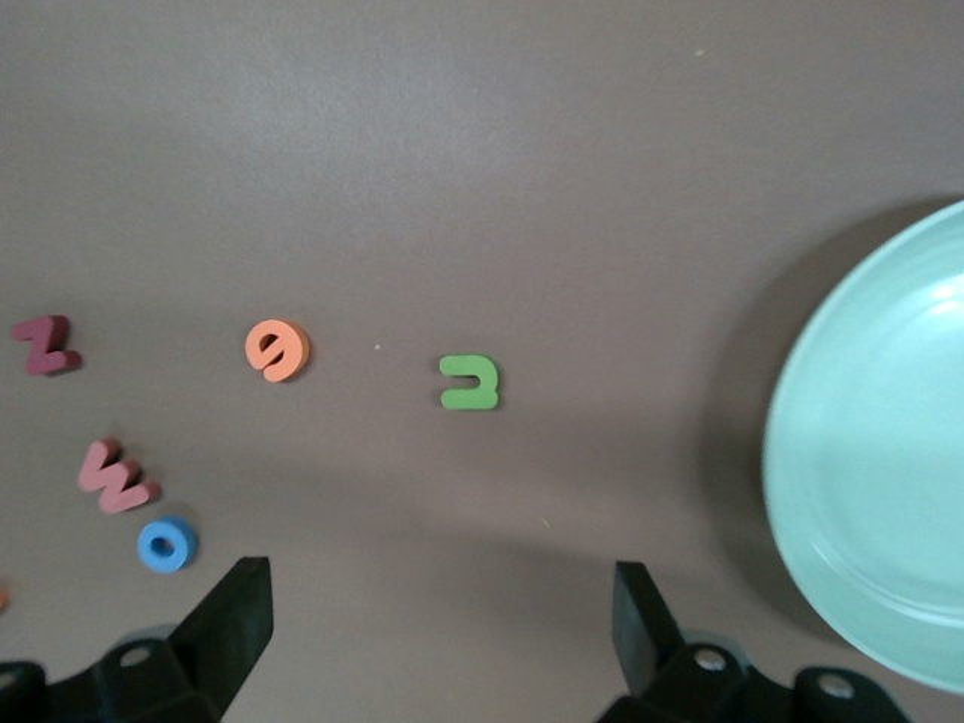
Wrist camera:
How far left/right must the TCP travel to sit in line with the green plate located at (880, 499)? Estimate: 17.5 cm right.
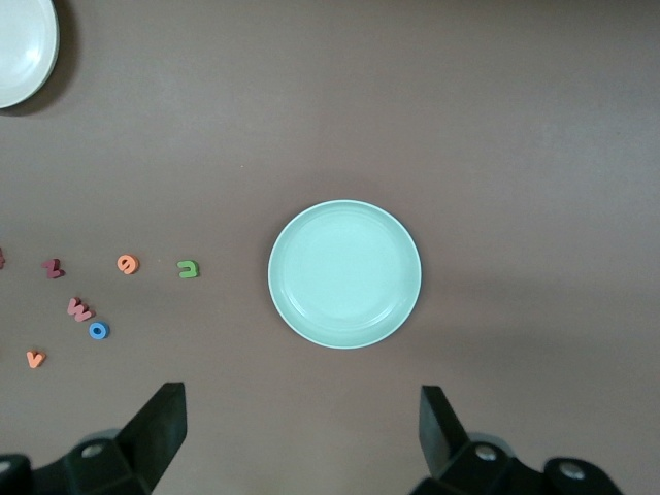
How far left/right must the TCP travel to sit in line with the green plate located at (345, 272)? Estimate: 3.2 cm right.
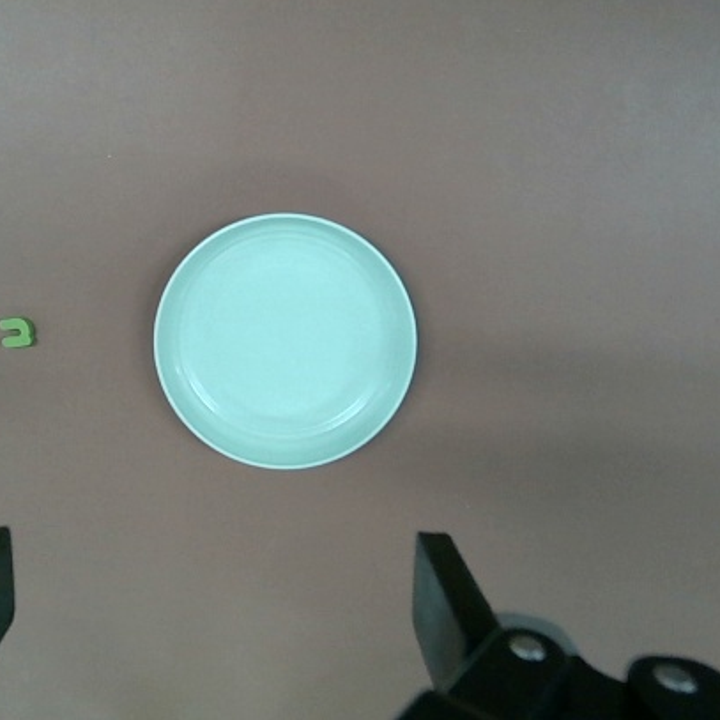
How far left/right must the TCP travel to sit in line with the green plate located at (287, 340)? Estimate: 3.2 cm right.
